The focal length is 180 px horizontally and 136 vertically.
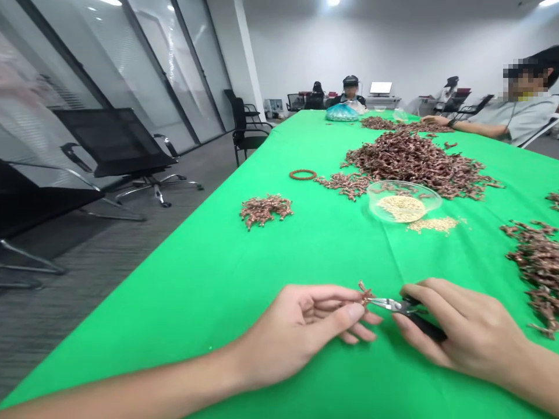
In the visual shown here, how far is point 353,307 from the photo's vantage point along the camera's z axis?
0.172 meters

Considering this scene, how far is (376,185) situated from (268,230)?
1.073 feet

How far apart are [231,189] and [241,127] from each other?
1981 mm

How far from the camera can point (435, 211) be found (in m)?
0.348

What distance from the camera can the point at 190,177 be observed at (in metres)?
3.221

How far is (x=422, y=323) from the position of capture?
0.159 meters

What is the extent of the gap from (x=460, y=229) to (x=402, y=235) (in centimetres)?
12.4

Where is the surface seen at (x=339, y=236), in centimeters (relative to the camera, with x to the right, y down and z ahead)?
(11.1, 6.7, 32.5)

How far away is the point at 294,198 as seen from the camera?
1.484ft

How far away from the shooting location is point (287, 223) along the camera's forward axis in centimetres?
37.4

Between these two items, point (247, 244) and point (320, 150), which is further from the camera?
point (320, 150)

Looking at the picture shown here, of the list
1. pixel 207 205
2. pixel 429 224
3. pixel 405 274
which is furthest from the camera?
pixel 207 205

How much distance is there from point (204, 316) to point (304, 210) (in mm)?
272

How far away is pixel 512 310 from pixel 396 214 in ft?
0.776

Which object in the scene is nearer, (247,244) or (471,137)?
(247,244)

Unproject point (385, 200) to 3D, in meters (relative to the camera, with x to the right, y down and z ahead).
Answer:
(0.245, -0.029, 0.389)

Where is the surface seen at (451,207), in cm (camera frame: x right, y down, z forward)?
(39.2, -0.6, 35.3)

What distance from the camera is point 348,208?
0.391 metres

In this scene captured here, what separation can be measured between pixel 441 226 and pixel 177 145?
3.736m

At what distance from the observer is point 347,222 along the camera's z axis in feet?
1.155

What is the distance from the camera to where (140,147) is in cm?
194.9

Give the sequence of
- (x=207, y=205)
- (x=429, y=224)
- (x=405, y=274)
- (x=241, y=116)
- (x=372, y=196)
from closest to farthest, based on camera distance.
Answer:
(x=405, y=274) < (x=429, y=224) < (x=372, y=196) < (x=207, y=205) < (x=241, y=116)
